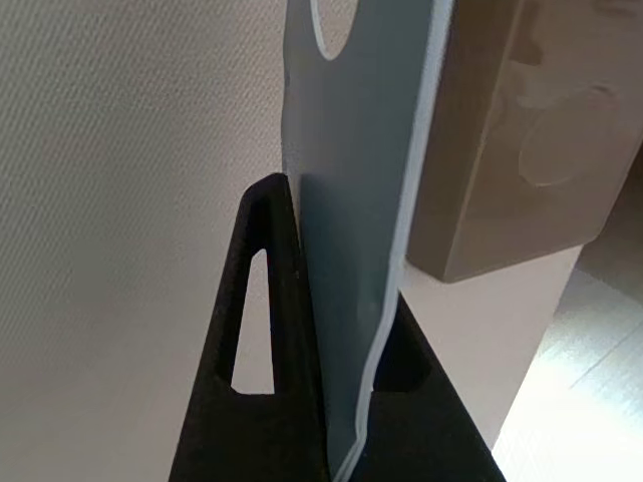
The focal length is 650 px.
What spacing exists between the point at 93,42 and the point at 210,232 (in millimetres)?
64

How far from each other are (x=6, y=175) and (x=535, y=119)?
0.467ft

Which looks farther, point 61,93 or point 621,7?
point 621,7

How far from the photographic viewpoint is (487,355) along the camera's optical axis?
1.062ft

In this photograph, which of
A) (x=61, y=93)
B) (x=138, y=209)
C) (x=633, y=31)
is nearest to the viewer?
(x=61, y=93)

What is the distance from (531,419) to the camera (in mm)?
1230

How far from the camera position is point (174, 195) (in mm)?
160

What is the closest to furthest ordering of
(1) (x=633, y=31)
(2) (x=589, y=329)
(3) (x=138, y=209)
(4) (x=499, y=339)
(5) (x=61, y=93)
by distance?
(5) (x=61, y=93) → (3) (x=138, y=209) → (1) (x=633, y=31) → (4) (x=499, y=339) → (2) (x=589, y=329)

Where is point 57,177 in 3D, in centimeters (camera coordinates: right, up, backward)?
(-5.9, 1.4, -13.9)

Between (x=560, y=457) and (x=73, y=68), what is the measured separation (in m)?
1.218

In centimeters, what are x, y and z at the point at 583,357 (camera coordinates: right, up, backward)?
(50.4, -22.8, -134.9)

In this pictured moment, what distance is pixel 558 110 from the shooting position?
19.4 centimetres

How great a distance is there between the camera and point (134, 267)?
6.56 inches

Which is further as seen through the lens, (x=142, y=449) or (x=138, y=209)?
(x=142, y=449)

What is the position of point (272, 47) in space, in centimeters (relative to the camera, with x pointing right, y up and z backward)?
(-1.2, 4.5, -15.0)

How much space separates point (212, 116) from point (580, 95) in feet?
0.358

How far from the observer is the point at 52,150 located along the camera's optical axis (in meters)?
0.134

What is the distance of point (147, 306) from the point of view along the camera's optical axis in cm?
17.8

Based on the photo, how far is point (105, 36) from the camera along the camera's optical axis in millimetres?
126

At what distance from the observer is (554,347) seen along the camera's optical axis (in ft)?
4.444

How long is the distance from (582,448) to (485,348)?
1005 mm

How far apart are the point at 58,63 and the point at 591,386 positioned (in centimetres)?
133.4

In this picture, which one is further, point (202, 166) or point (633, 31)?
point (633, 31)
